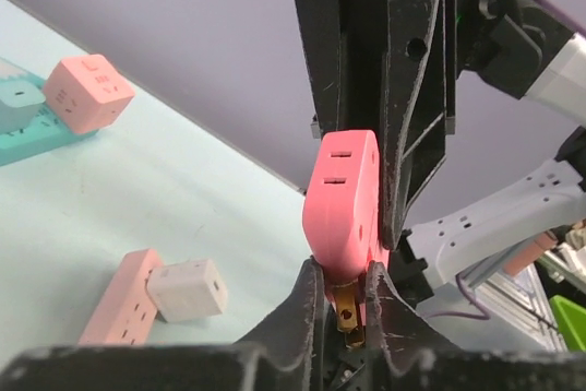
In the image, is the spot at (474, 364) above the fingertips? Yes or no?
No.
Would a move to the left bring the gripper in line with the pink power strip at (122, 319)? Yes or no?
Yes.
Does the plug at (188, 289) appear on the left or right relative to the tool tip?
Left.
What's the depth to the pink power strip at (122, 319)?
34.8 centimeters.
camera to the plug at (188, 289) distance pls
38.8 centimeters.
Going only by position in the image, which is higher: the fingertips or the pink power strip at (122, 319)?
The fingertips.
